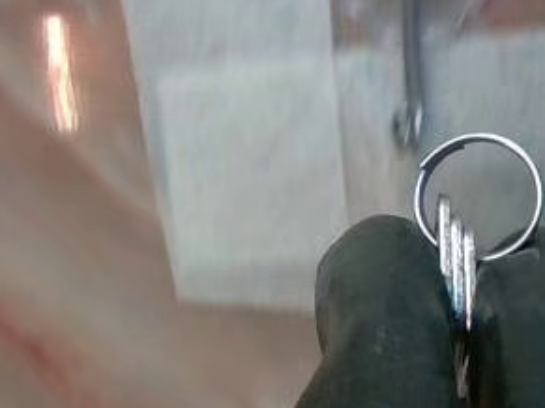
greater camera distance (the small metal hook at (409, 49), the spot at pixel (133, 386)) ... spot at pixel (133, 386)
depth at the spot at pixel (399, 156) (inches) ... 4
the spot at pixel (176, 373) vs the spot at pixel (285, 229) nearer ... spot at pixel (285, 229)
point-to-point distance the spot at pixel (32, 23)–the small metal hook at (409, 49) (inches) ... 2
